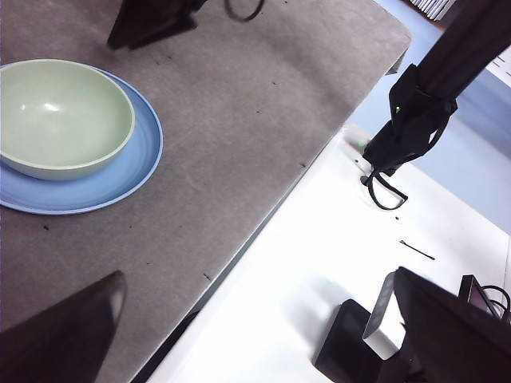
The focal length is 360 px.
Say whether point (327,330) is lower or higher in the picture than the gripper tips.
lower
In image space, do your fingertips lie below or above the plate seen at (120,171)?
below
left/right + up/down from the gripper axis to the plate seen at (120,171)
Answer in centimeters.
left 15.4 cm, down 4.6 cm
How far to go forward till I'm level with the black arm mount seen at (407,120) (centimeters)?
about 36.9 cm
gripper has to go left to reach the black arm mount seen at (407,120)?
no
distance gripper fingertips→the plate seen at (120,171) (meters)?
about 0.317 m
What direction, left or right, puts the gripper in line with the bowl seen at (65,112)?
left
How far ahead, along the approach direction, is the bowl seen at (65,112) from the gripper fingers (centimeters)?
about 30.7 cm
